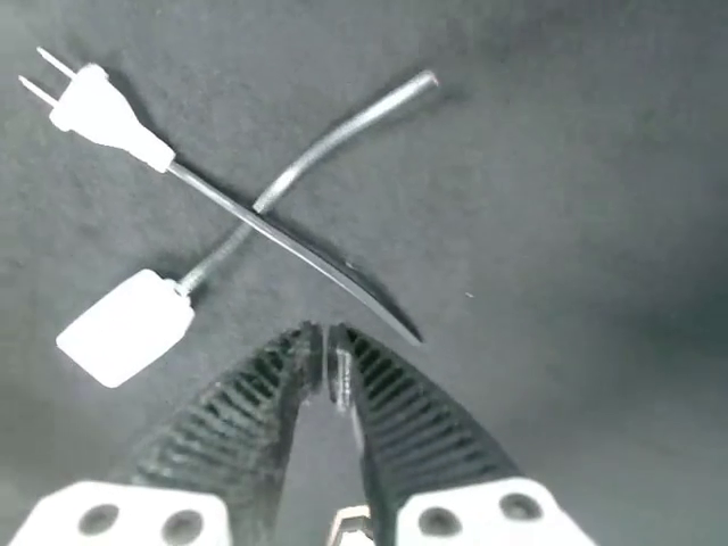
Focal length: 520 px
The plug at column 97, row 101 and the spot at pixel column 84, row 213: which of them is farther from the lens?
the spot at pixel column 84, row 213
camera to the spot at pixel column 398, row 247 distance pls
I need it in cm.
20.8 centimeters
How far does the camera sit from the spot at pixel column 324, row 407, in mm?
246 millimeters
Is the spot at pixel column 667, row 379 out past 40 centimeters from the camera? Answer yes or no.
no
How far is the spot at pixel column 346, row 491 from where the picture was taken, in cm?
27.0 centimeters
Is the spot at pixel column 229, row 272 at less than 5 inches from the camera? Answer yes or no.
no
